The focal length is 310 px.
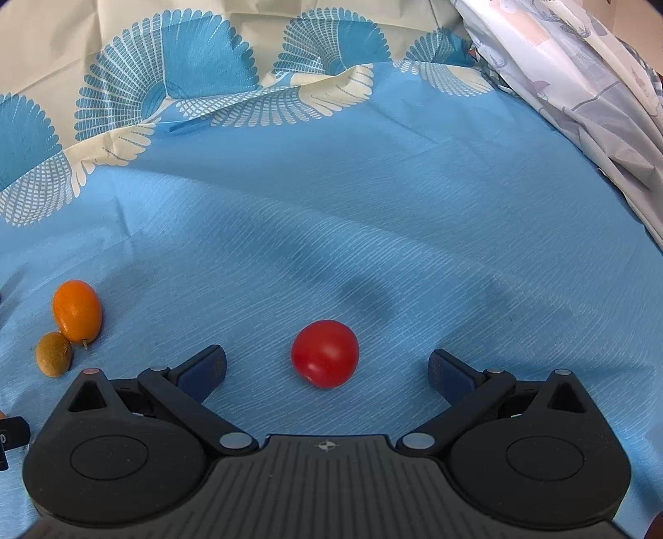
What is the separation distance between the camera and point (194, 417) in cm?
6.4

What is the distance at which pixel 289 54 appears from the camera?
0.352 m

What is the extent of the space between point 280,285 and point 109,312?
113mm

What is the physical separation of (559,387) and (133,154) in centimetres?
38.6

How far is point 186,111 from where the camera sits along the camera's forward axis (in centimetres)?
29.7

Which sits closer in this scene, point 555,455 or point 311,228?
point 555,455

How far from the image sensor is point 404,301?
14.6 cm

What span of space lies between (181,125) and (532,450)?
38.3 cm

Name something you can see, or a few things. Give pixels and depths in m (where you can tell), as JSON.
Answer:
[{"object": "pale printed fabric", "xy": [589, 95]}, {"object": "longan", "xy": [54, 353]}, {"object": "red cherry tomato", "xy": [324, 353], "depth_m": 0.128}, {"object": "kumquat", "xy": [77, 311], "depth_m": 0.137}]

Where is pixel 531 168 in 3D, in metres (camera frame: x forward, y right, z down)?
(0.272, 0.223, -0.120)

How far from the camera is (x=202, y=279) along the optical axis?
17.4 cm

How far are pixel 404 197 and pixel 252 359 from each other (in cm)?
16.1

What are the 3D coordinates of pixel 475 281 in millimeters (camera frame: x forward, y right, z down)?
(131, 67, 1)

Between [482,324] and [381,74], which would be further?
[381,74]

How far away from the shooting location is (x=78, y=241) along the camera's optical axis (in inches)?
7.61

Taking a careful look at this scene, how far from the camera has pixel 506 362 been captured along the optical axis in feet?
0.423

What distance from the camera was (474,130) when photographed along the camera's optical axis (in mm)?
312

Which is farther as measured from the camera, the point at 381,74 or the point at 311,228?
the point at 381,74
